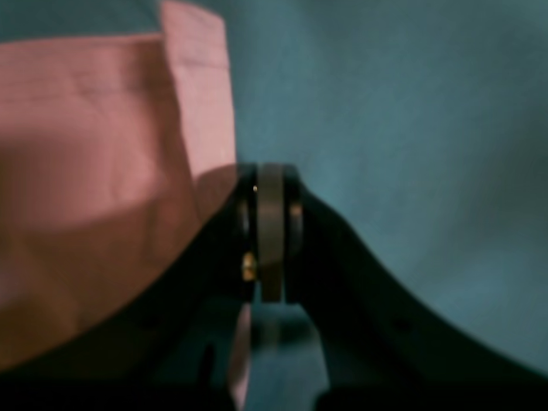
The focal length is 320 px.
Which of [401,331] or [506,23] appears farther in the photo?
[506,23]

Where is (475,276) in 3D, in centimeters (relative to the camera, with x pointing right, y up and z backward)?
(7.6, -2.7, -12.0)

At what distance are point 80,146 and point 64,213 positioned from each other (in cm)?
2.9

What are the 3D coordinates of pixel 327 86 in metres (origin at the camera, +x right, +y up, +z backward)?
(0.019, 0.042, -0.114)

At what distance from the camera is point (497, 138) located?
4.32 inches

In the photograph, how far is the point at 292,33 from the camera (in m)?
0.111

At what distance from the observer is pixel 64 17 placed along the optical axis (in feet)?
0.399

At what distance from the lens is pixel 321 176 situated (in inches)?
4.74

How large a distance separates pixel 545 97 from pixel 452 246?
0.059 m

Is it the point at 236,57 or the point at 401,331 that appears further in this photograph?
the point at 236,57

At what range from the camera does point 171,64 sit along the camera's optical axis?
119 millimetres

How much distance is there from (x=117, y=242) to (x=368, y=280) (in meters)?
0.111

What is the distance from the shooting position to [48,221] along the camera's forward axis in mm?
138

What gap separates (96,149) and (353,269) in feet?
0.374

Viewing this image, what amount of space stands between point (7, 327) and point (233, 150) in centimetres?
13.5

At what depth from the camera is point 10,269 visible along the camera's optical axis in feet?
0.471

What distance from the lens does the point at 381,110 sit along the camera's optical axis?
113mm

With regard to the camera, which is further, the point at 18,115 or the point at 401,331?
the point at 18,115

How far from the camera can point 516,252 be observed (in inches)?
4.57

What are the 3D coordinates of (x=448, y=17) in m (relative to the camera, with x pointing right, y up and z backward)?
(0.057, 0.062, -0.104)

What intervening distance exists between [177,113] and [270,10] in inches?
1.99
